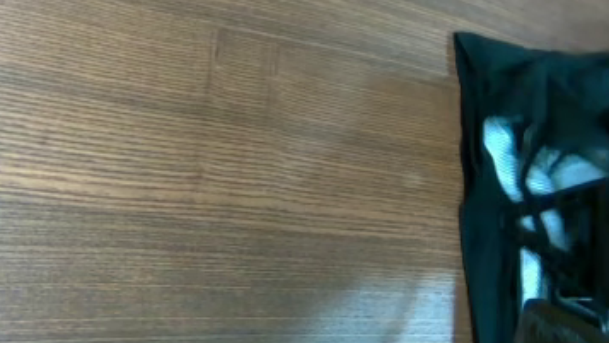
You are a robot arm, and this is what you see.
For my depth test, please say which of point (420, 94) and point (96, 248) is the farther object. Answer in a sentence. I'd go with point (420, 94).
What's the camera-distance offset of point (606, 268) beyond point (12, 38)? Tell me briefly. About 5.9 centimeters.
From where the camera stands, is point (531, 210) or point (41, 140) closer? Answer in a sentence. That's point (41, 140).
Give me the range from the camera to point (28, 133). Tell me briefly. Depth: 23.4 centimeters.
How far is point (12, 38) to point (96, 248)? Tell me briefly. About 10.2 centimeters.
